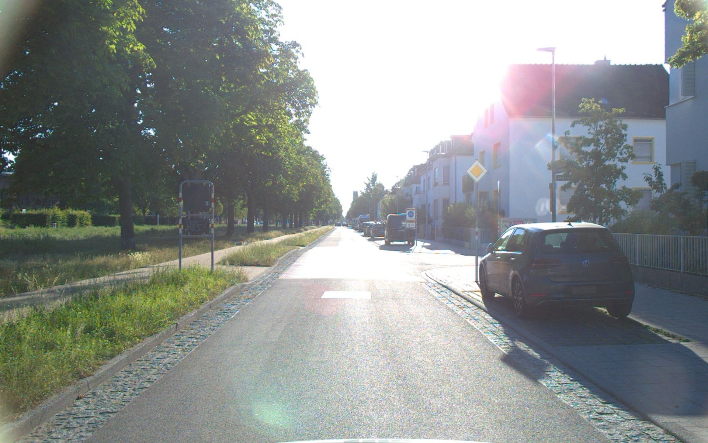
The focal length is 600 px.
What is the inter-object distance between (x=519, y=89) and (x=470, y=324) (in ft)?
107

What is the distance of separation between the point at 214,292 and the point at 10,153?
1236 cm

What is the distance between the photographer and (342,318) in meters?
8.96

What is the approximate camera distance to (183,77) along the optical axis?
819 inches

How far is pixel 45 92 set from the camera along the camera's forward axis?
15427 mm

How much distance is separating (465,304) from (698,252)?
16.4 ft

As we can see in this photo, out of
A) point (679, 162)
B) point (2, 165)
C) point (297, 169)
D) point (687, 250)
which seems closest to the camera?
point (687, 250)

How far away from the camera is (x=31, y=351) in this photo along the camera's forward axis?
213 inches

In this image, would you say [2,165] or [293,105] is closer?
[2,165]

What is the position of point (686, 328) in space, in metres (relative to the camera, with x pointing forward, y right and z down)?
(8.23, 4.51, 1.45)

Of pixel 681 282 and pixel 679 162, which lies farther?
pixel 679 162

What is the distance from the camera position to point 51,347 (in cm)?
567

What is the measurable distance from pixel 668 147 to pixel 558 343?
1298 cm

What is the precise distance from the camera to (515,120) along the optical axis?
35976mm

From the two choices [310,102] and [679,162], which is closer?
[679,162]

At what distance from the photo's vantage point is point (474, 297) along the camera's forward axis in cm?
1199

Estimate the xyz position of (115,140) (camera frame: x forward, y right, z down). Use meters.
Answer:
(19.51, -7.99, -2.42)

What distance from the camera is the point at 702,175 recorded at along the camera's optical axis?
1431 centimetres

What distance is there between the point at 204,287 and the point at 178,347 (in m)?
4.00

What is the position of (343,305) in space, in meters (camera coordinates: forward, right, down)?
(10.42, -0.29, 1.45)

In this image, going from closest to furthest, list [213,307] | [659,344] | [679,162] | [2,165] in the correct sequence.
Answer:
[659,344] → [213,307] → [679,162] → [2,165]

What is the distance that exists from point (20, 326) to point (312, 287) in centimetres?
757

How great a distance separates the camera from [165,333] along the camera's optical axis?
773cm
